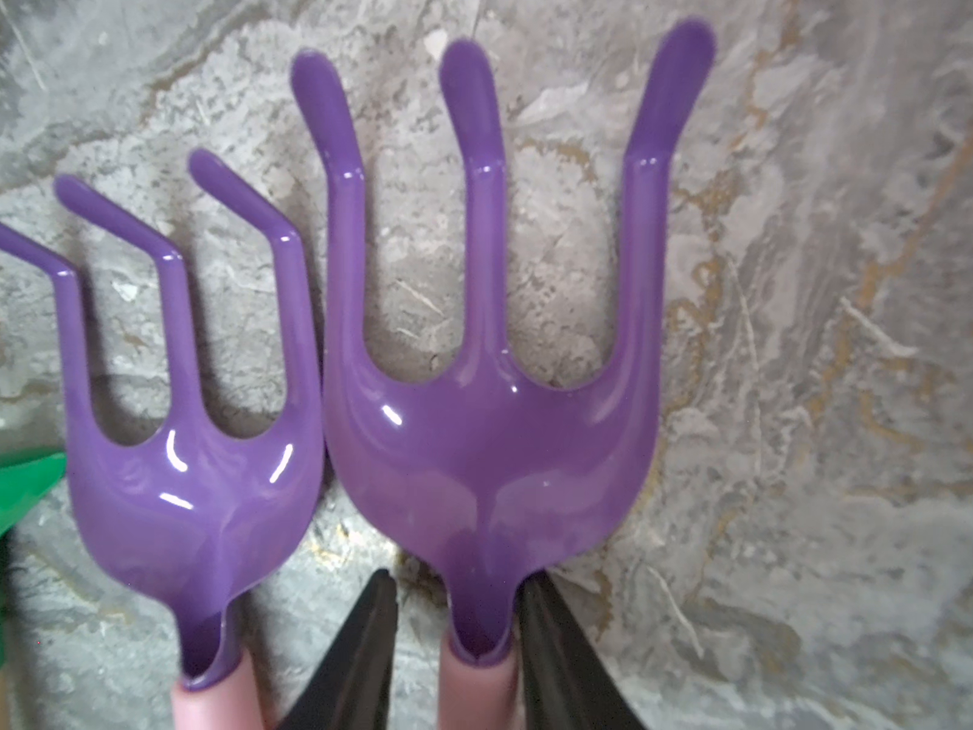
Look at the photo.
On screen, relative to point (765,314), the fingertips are lower.
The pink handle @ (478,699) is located 2 cm from the end effector's fingertips.
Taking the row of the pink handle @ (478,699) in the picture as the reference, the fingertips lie above it.
